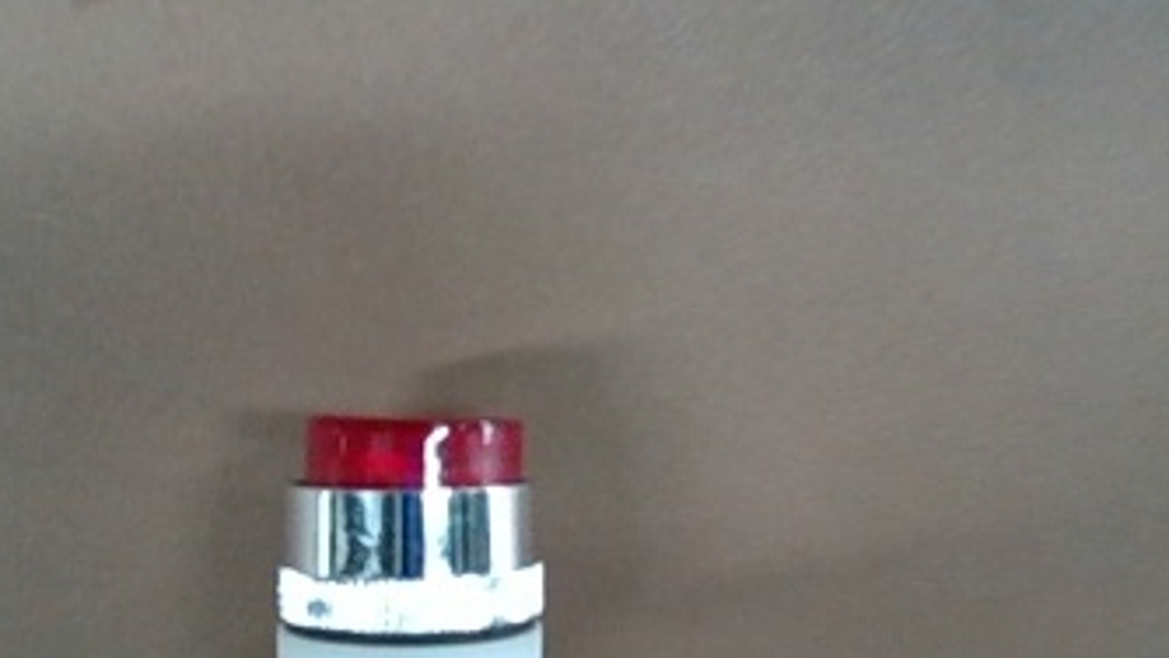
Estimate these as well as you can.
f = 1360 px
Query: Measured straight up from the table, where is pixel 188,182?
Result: Roughly 0.000 metres
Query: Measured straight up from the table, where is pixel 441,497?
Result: Roughly 0.018 metres
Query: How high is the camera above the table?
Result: Roughly 0.156 metres
